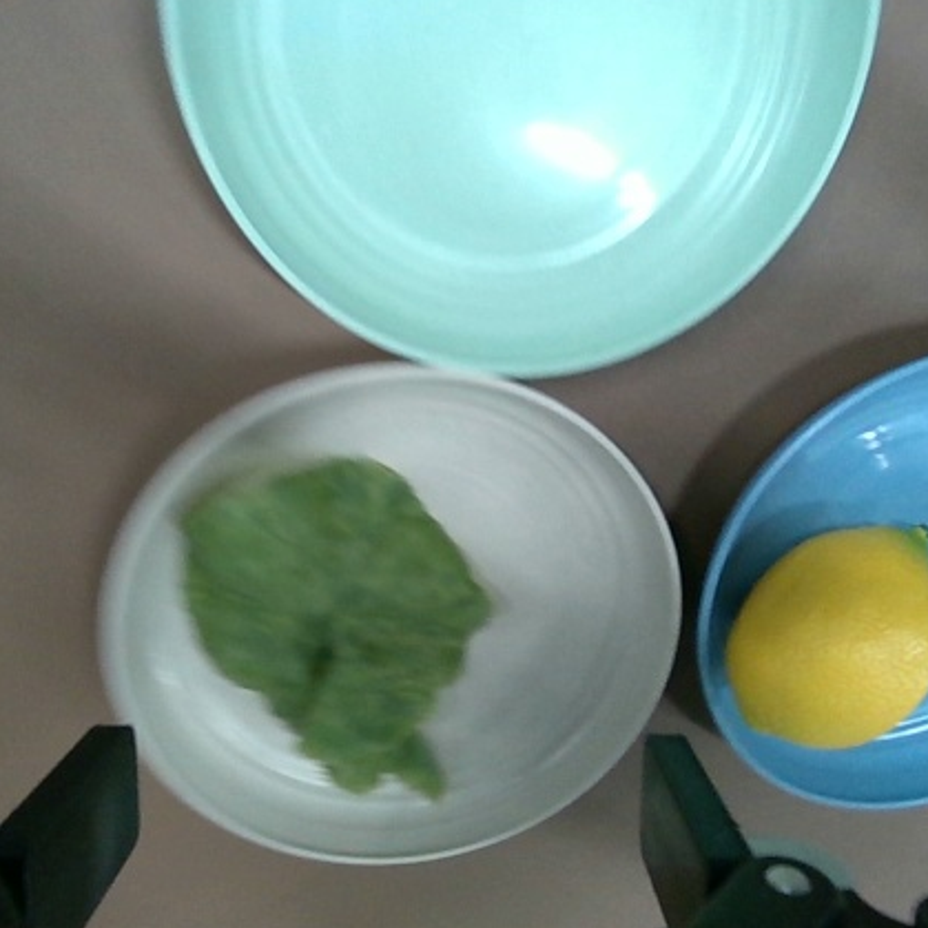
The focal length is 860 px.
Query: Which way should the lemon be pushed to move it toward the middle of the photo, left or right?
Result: left
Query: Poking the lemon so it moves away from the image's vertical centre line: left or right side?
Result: left
